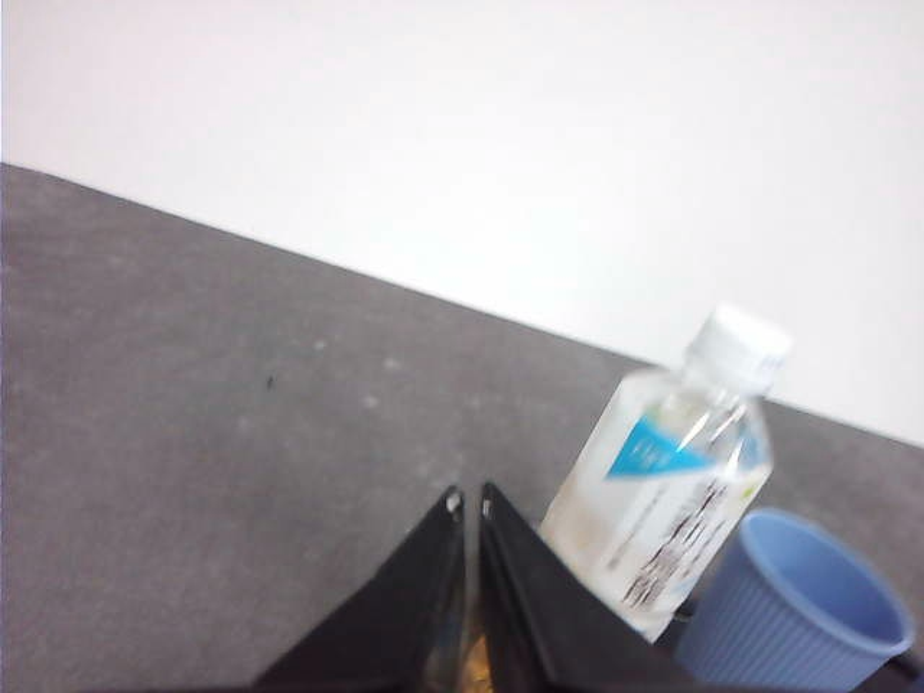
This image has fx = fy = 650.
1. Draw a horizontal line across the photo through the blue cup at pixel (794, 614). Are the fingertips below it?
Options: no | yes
no
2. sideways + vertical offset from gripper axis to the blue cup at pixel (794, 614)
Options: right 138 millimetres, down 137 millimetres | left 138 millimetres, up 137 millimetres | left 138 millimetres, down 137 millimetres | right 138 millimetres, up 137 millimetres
right 138 millimetres, down 137 millimetres
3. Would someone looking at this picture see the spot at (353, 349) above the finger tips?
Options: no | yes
yes
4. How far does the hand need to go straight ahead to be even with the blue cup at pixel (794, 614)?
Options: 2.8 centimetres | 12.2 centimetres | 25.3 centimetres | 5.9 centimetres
12.2 centimetres
